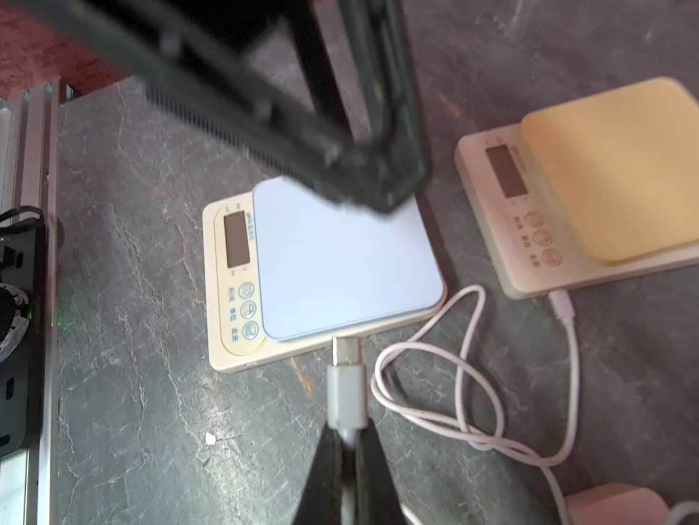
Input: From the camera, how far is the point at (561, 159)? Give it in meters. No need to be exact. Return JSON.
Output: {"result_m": 0.24}
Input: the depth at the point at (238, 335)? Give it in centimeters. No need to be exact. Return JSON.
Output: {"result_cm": 23}
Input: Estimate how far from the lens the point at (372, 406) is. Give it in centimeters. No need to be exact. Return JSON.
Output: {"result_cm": 22}
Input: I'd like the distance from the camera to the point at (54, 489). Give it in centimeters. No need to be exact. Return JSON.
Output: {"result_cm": 22}
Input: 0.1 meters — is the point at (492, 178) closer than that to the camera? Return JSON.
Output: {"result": false}
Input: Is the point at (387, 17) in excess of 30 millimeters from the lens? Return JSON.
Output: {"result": true}
